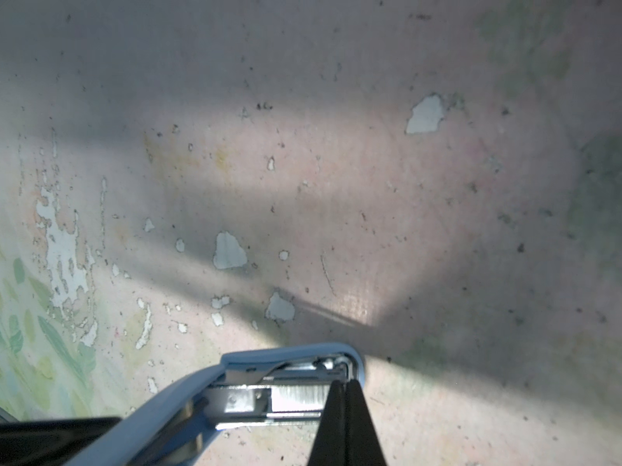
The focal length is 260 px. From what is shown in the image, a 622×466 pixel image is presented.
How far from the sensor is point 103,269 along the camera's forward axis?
0.185 m

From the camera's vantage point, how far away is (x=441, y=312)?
89mm

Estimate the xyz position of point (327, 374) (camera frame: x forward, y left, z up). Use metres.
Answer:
(0.098, -0.007, -0.050)

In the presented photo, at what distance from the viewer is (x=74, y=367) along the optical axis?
238 millimetres

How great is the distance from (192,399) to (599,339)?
0.440ft

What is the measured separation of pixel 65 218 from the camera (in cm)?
19.1

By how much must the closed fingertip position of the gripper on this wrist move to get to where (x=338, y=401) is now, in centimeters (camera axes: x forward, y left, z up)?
(-1.2, 0.2, 0.5)

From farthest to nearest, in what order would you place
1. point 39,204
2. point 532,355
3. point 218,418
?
point 39,204, point 218,418, point 532,355

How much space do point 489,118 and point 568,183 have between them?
28 millimetres

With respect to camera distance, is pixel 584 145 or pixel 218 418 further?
pixel 218 418

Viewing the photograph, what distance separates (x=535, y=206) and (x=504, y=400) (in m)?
0.066

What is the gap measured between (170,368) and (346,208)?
0.510 feet

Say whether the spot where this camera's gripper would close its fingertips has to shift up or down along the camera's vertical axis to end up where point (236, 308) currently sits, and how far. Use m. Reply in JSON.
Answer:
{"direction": "up", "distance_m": 0.018}

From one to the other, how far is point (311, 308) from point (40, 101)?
19.4 centimetres

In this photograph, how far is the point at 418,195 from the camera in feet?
0.281

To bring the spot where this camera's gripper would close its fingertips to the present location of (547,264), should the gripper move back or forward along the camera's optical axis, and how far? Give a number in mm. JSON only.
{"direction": "back", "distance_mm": 20}

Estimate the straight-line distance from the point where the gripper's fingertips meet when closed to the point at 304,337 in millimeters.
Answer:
33

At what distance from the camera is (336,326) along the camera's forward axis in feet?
0.365

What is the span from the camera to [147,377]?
0.191m

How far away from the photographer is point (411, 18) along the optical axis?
0.078m

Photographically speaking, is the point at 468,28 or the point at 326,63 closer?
the point at 468,28

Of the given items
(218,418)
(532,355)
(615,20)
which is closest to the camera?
(615,20)

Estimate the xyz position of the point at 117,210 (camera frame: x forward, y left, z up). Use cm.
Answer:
(16.4, 10.8, 1.2)

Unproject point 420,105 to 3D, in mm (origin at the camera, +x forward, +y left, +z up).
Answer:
(81, -35, 37)

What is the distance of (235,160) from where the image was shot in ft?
0.389

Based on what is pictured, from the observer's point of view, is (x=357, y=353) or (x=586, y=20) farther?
(x=357, y=353)

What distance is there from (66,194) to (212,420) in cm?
16.7
